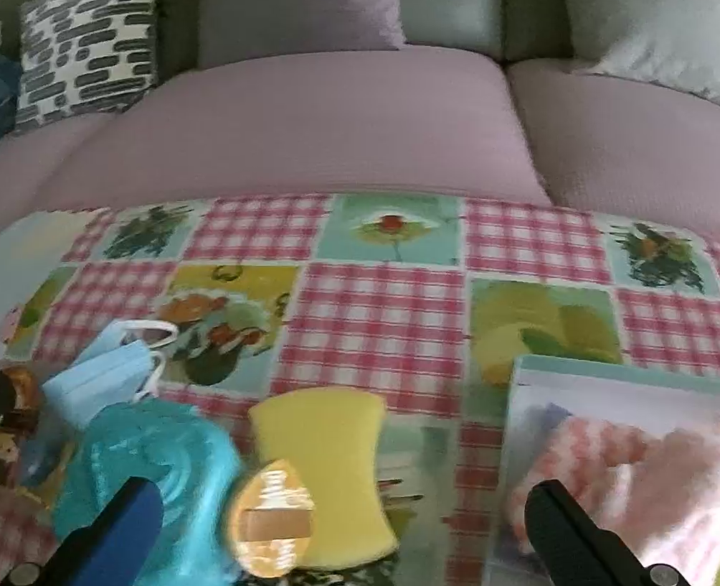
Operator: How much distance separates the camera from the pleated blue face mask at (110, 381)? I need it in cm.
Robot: 24.4
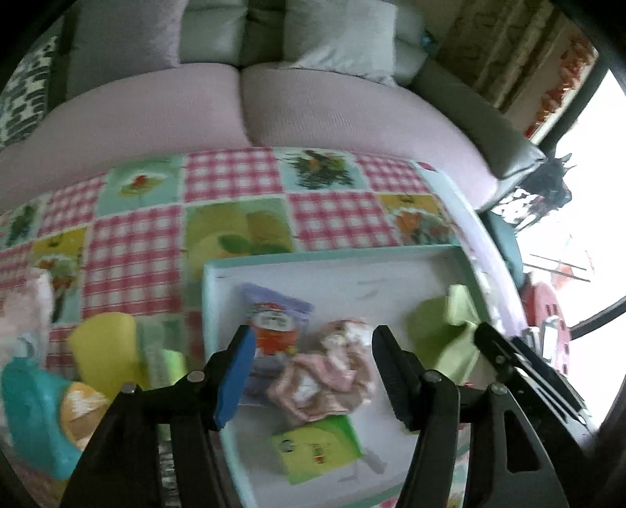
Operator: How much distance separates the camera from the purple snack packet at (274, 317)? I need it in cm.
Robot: 18.8
